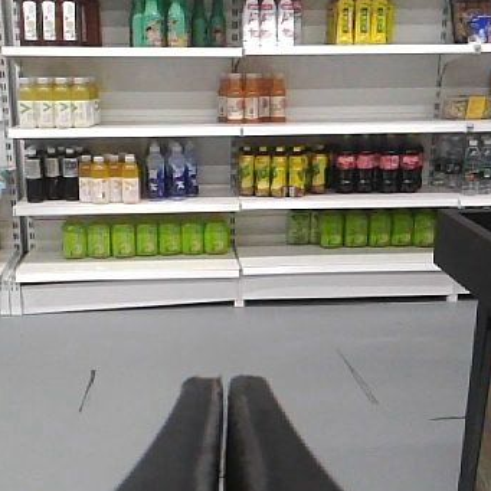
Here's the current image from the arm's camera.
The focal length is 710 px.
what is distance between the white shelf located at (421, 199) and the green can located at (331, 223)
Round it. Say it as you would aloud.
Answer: thirty-eight centimetres
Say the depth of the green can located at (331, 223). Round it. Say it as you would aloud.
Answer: three hundred one centimetres
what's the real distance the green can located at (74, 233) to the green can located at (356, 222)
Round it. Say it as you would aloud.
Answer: one hundred seventeen centimetres
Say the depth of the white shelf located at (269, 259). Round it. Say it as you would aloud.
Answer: two hundred ninety-two centimetres
